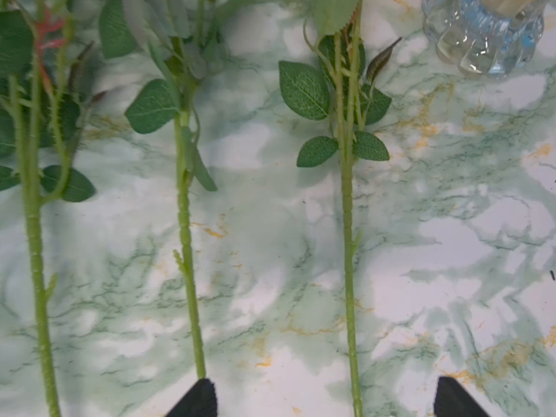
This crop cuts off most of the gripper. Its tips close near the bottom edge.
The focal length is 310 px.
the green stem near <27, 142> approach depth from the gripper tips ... 5.0 in
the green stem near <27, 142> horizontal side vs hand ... Left
